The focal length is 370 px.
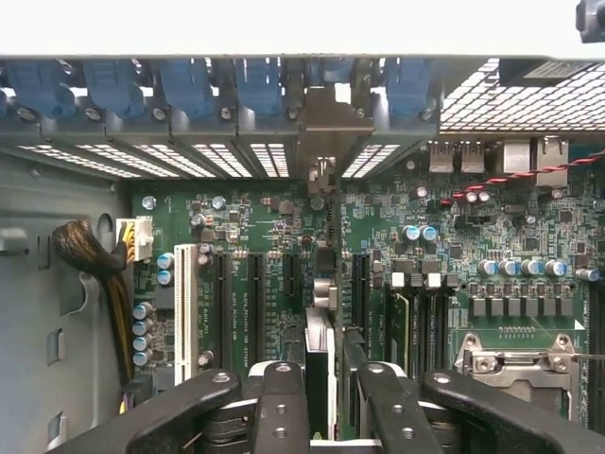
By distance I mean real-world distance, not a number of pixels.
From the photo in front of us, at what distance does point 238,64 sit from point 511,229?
194 mm

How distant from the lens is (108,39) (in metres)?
0.07

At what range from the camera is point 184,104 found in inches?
4.10

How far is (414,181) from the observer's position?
0.22m

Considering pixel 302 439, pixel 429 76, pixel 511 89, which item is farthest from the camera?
pixel 511 89

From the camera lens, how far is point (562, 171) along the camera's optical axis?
0.633ft

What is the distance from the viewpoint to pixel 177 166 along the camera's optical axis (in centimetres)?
17.4

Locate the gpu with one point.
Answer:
[321,284]

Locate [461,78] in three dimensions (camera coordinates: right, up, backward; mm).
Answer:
(50, 48, -116)

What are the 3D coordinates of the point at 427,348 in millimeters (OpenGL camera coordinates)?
(75, -69, -219)

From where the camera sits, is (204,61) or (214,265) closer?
(204,61)

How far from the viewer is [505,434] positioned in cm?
8.3

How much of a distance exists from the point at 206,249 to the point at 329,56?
0.16m

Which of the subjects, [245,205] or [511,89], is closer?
[511,89]

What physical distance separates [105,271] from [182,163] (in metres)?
0.06

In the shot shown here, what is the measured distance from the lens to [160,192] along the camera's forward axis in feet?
0.73

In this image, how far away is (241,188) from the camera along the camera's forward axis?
222 millimetres

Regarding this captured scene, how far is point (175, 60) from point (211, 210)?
13.2 centimetres
